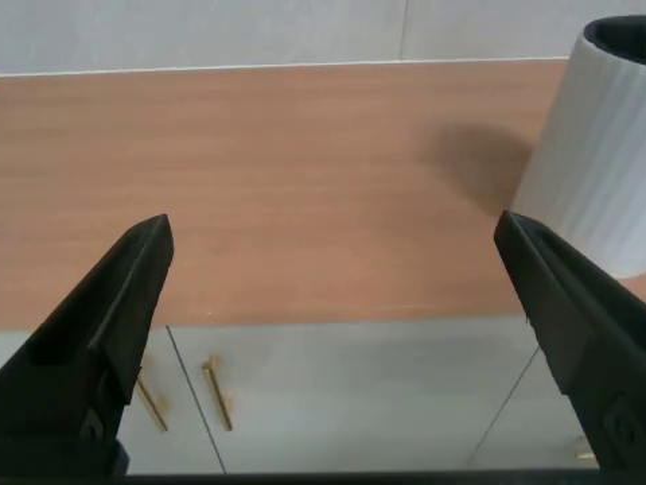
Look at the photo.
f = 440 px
Q: distance between the point at (629, 148) and pixel (590, 154)? Answer: 2.9 cm
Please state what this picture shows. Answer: The picture shows a wooden surface with a white container at its right side, seen between the two black jaws of a gripper.
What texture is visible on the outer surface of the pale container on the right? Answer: Vertical ridges
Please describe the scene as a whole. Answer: A brown wooden surface lies between a pale wall and light-coloured cabinet fronts with gold-toned handles. A white container with a dark interior is at the right and casts a shadow on the wood. Two black gripper jaws extend into view from the left and right sides.
Looking at this photo, what's the depth of the point at (629, 148)? Answer: 35.5 cm
